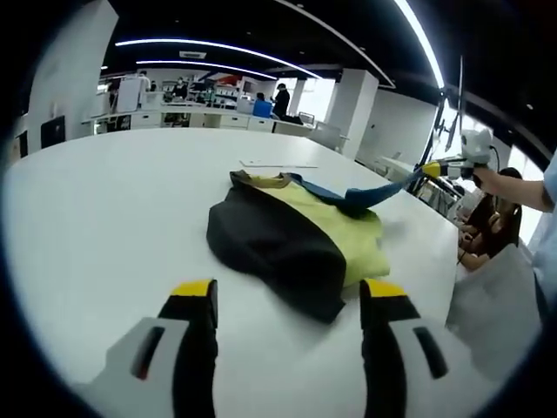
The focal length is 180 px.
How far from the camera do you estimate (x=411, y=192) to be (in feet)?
3.195

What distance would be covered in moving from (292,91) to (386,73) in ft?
12.048

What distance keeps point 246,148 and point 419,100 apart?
5360 mm

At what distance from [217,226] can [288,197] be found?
18.9cm

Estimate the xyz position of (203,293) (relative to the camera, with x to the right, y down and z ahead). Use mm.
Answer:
(-45, 48, 84)

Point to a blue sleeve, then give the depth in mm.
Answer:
(370, 196), 332 mm

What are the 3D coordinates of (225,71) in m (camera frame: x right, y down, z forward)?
(-2.299, -5.025, 5.341)

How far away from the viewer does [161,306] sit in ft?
0.409

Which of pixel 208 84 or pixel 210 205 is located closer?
pixel 210 205

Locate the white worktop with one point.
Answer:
(104, 218)

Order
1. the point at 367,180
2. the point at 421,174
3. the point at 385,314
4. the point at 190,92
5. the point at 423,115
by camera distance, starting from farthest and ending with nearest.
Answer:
the point at 190,92 > the point at 423,115 > the point at 367,180 > the point at 421,174 > the point at 385,314

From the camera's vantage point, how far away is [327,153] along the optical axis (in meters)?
0.972

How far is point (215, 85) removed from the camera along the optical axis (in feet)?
15.095

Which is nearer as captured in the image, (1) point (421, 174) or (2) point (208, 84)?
(1) point (421, 174)

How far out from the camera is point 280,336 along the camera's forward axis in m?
0.139

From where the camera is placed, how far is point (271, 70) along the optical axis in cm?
568.2

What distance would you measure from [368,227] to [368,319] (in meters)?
0.254

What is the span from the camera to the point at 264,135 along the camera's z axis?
1.006 meters

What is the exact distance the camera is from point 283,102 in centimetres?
392.4
